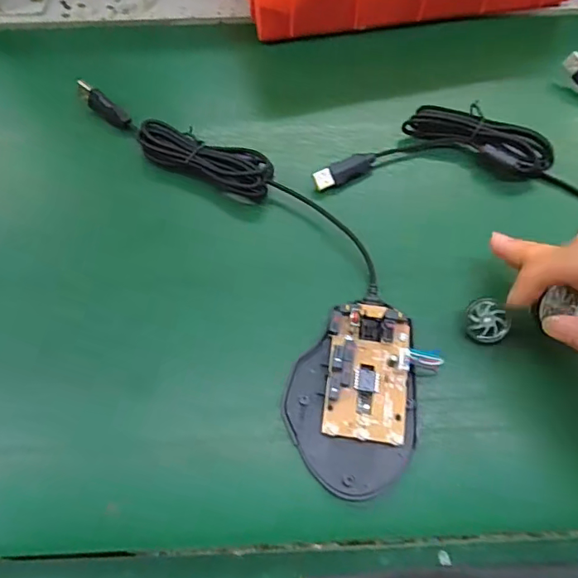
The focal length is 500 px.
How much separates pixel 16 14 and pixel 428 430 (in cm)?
45.7

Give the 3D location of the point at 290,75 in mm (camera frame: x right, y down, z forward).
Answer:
(1, -183, 428)

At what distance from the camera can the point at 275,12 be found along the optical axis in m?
0.381

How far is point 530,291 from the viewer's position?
0.836 ft

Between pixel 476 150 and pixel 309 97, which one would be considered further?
pixel 309 97

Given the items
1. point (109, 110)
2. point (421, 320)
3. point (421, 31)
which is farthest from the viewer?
point (421, 31)

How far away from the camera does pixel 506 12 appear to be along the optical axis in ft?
1.409

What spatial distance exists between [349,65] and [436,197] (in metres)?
0.164

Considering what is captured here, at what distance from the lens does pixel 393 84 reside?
1.473ft

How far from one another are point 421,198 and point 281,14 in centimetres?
18.1

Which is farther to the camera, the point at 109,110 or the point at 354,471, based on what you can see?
the point at 109,110

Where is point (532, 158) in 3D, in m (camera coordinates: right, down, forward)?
(0.165, -0.088, 0.338)

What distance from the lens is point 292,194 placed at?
34.6 centimetres

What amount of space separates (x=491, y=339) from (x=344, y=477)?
0.383ft

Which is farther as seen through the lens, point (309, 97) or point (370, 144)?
point (309, 97)

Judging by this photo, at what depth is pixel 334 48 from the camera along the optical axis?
16.76 inches

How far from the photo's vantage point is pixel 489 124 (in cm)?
34.8

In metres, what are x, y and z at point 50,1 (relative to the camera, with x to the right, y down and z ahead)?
(-0.202, -0.244, 0.422)

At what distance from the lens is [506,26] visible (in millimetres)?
436

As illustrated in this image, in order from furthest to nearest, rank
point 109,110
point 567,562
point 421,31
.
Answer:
point 421,31 → point 109,110 → point 567,562

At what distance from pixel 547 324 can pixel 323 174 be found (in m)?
0.168

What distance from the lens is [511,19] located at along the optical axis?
435mm
